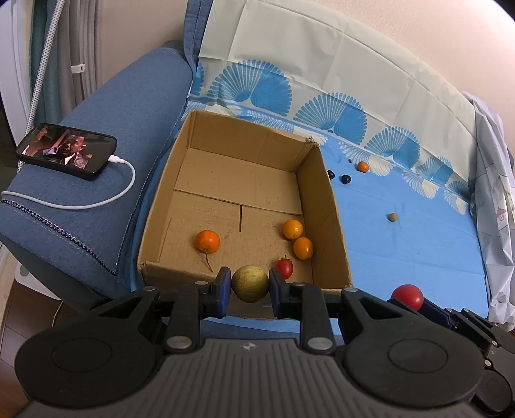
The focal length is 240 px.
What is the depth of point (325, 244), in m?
0.389
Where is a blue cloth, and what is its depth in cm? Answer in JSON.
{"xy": [138, 106], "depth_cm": 37.7}
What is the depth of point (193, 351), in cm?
5.7
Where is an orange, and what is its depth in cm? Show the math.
Pixel: (303, 247)
Opposite edges: (302, 237), (304, 260)
Size in pixels = √((304 − 302)² + (260 − 237)²) = 23 px
Physical size ≈ 4.1 cm
Distance = focal length × physical size / size in pixels = 240 × 4.1 / 23 = 42.8 cm
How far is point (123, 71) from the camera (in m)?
0.430
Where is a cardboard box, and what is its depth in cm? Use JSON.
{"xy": [235, 177], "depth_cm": 50.3}
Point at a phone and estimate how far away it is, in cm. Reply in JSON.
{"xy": [79, 153], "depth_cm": 24.9}
